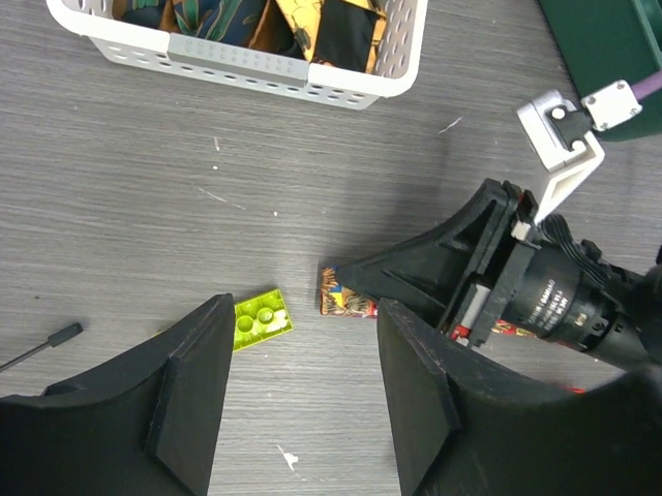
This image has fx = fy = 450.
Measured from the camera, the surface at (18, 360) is 30 centimeters away.
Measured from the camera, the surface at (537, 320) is 26 centimeters away.
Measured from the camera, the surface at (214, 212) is 33 centimeters away.
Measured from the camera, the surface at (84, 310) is 31 centimeters away.
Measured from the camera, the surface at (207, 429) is 11 centimeters away.
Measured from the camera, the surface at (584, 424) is 4 centimeters away.
